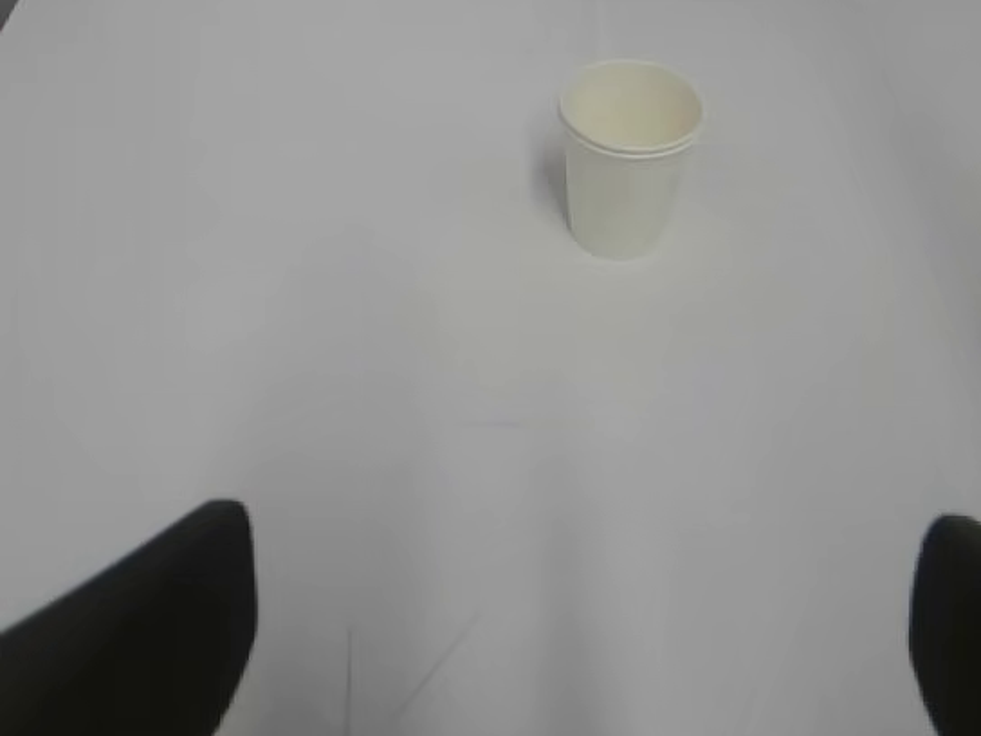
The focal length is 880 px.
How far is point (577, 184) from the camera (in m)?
0.43
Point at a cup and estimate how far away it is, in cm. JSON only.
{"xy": [632, 112], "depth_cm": 46.1}
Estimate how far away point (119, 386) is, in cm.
39.9
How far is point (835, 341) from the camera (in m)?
0.44
